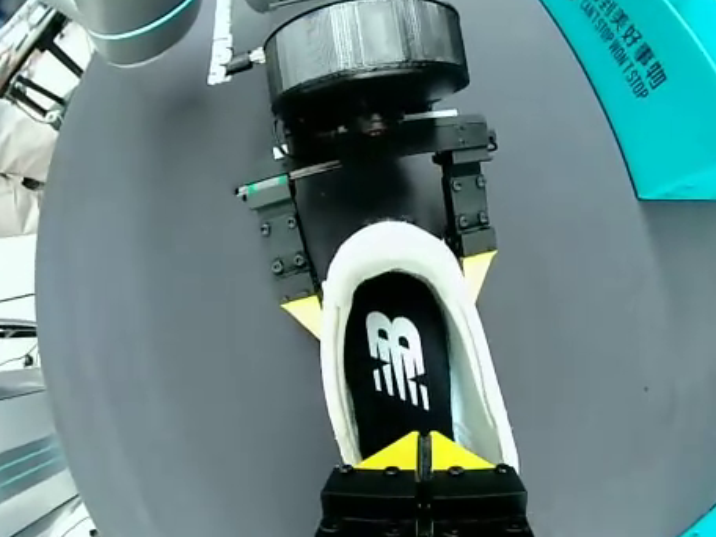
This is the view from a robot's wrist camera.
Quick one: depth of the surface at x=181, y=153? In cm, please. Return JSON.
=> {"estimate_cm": 25.3}
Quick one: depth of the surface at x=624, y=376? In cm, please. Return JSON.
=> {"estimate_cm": 19.3}
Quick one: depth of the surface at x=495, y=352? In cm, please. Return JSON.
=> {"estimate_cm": 20.7}
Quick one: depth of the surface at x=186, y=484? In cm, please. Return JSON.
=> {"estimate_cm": 20.9}
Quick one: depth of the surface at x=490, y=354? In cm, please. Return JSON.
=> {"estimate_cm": 20.7}
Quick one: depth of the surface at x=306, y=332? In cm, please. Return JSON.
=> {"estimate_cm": 21.9}
